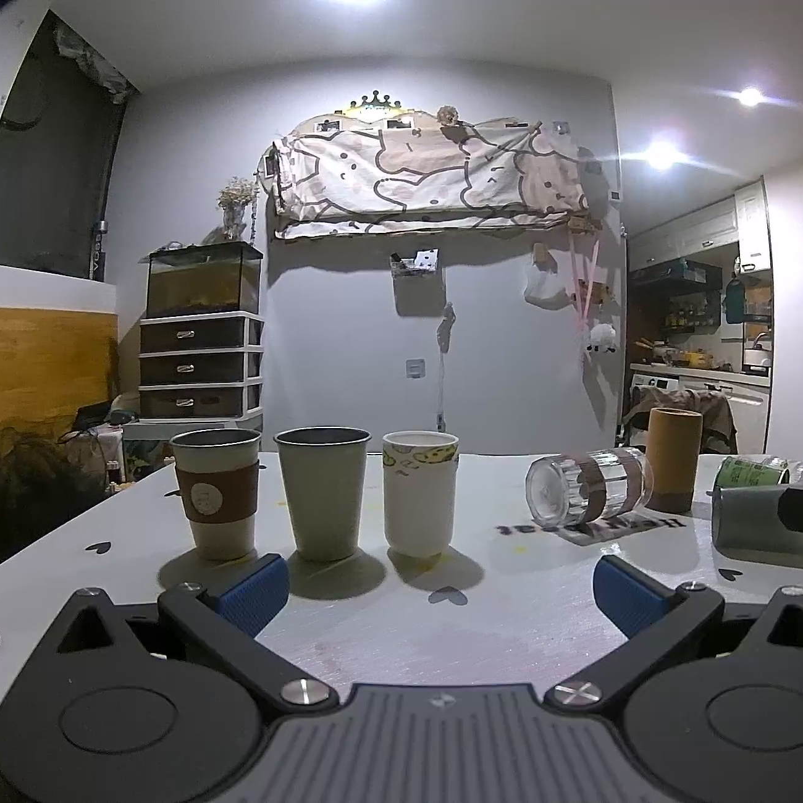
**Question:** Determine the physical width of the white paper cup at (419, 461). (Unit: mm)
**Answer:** Approx. 60 mm

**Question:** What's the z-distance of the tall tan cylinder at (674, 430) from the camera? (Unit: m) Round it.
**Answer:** Approx. 0.51 m

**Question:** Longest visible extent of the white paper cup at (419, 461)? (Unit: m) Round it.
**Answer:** Approx. 0.11 m

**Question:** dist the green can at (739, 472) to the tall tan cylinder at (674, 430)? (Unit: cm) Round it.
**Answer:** Approx. 10 cm

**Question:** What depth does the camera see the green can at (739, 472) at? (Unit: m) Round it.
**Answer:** Approx. 0.46 m

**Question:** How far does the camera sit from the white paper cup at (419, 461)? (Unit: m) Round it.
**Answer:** Approx. 0.37 m

